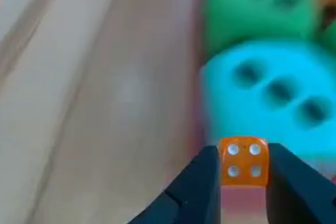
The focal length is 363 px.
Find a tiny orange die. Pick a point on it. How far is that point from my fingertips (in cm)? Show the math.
Where the fingertips would meet: pixel (248, 165), depth ≈ 10.9 cm
Tiny orange die: pixel (242, 163), depth ≈ 10.0 cm
Forward = object depth − fingertip depth = 10.0 − 10.9 = -0.9 cm
Right of the fingertips ≈ -0.3 cm
Down from the fingertips ≈ -0.2 cm
Distance = √(forward² + right² + down²) = √((-0.9)² + (-0.3)² + (-0.2)²) = 1.0 cm
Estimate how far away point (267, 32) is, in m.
0.244
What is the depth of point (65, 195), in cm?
24.2
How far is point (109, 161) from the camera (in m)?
0.259
